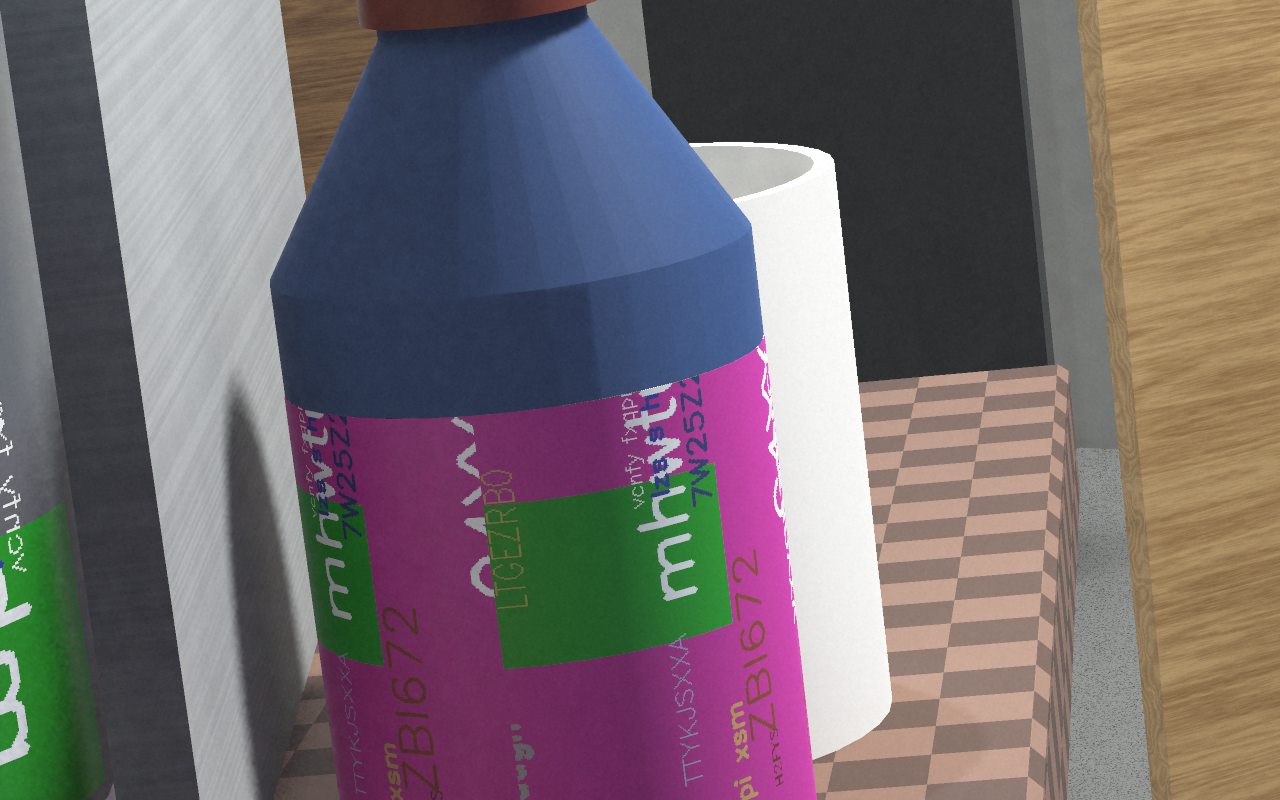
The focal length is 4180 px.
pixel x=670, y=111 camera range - 325.1 cm
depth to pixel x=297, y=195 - 79.2 cm
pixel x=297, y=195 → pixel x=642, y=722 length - 30.8 cm
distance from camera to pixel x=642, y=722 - 50.1 cm
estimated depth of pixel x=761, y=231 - 61.6 cm
